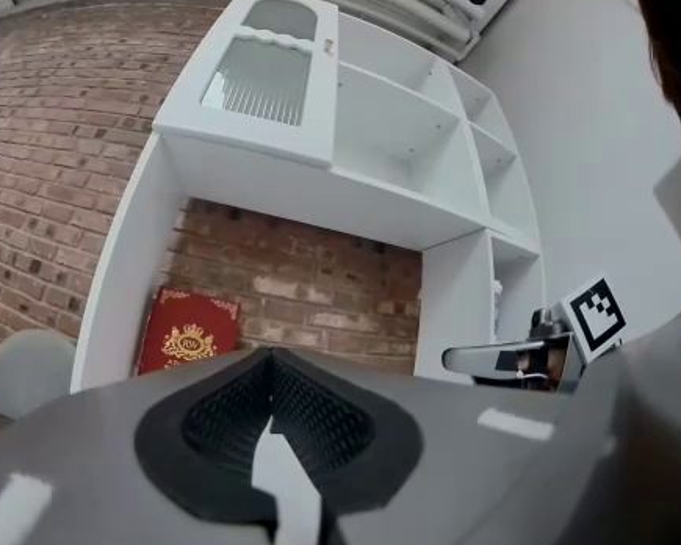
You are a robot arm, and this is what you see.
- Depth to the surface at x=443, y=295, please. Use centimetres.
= 63
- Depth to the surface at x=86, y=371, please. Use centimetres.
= 20
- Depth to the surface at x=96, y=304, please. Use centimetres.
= 20
